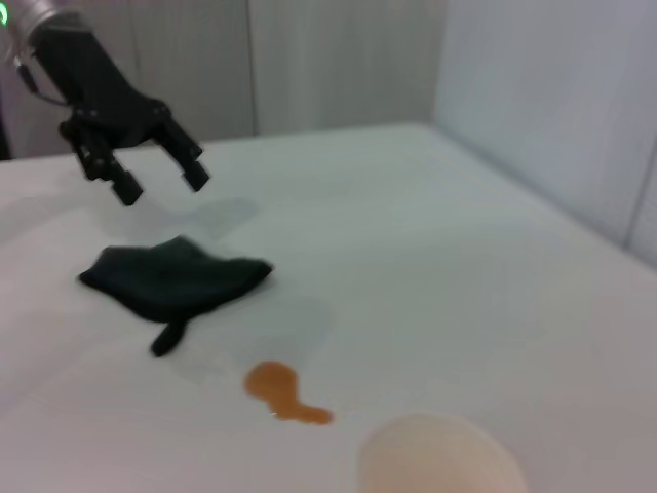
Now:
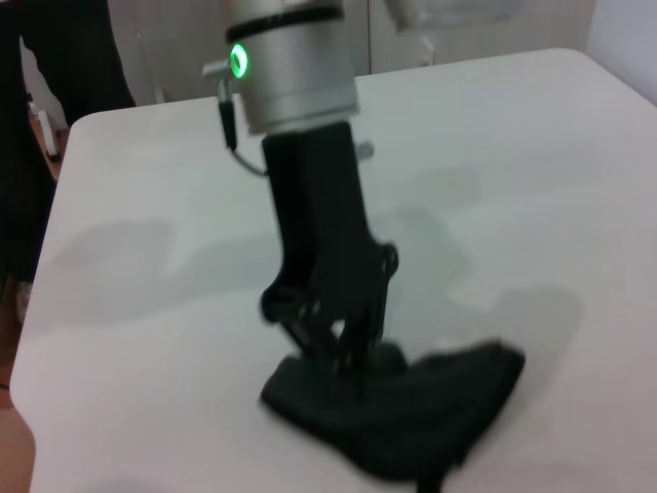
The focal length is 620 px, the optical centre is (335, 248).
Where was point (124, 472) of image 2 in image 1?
[29, 437]
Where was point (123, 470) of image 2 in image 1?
[28, 435]
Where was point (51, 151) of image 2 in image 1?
out of view
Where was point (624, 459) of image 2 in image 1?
[458, 396]
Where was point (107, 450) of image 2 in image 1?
[12, 421]
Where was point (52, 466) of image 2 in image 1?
out of view
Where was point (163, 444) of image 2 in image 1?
[66, 413]
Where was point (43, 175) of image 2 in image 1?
out of view
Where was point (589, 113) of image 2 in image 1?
[436, 162]
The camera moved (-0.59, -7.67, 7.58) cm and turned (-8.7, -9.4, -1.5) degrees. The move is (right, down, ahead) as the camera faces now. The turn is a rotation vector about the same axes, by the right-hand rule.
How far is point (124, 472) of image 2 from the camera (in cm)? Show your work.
In image 1: (29, 437)
Lens distortion: small
With the camera's turn undone = (29, 437) rotated by (8.7, 9.4, 1.5) degrees = (151, 323)
Parallax in y = 323 − 472 = -149 px
Pixels from centre = 323 − 248 = 75 px
Depth = (focal length × move down − pixels from centre × move ahead) ÷ parallax = (620 × (-7.67) − 75 × 7.58) ÷ (-149) = (-4755.4 − 568.5) ÷ (-149) = -5323.9 ÷ (-149) = 35.7 cm
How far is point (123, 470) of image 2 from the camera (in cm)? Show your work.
In image 1: (28, 435)
Lens distortion: small
With the camera's turn undone = (28, 435) rotated by (8.7, 9.4, 1.5) degrees = (150, 322)
Parallax in y = 322 − 470 = -148 px
Pixels from centre = 322 − 248 = 74 px
Depth = (focal length × move down − pixels from centre × move ahead) ÷ parallax = (620 × (-7.67) − 74 × 7.58) ÷ (-148) = (-4755.4 − 560.92) ÷ (-148) = -5316.32 ÷ (-148) = 35.9 cm
